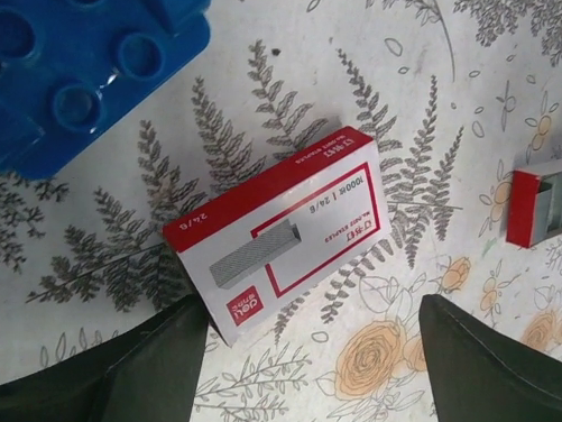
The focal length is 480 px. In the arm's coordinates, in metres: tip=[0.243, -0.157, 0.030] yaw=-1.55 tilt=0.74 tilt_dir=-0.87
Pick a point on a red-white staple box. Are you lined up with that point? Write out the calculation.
Red-white staple box: at (272, 237)
Spot straight below the gripper: (302, 288)
Offset right in the picture ≈ -0.010 m
Offset up in the picture ≈ 0.021 m
Picture right, in the arm's axes = (cos(yaw), sin(yaw)) = (cos(-1.55), sin(-1.55)) = (0.021, -1.000)
Picture up, in the arm's axes = (-sin(yaw), cos(yaw)) = (1.000, 0.021)
Move = offset right · picture right + offset up · picture up = -0.010 · (0.021, -1.000) + 0.021 · (1.000, 0.021) = (0.021, 0.010) m
Goal = tip + move = (0.243, -0.157) + (0.021, 0.010) = (0.264, -0.147) m
Distance to move = √(0.021² + 0.010²) = 0.023 m
Lined up (within 0.02 m)? 0.023 ≥ 0.02, so no
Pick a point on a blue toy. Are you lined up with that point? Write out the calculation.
Blue toy: at (17, 52)
Spot straight below the gripper: (302, 288)
Offset right in the picture ≈ -0.063 m
Offset up in the picture ≈ 0.074 m
Picture right, in the arm's axes = (cos(yaw), sin(yaw)) = (cos(-1.55), sin(-1.55)) = (0.021, -1.000)
Picture up, in the arm's axes = (-sin(yaw), cos(yaw)) = (1.000, 0.021)
Move = offset right · picture right + offset up · picture up = -0.063 · (0.021, -1.000) + 0.074 · (1.000, 0.021) = (0.073, 0.065) m
Goal = tip + move = (0.243, -0.157) + (0.073, 0.065) = (0.316, -0.092) m
Distance to move = √(0.073² + 0.065²) = 0.098 m
Lined up (within 0.02 m)? 0.098 ≥ 0.02, so no
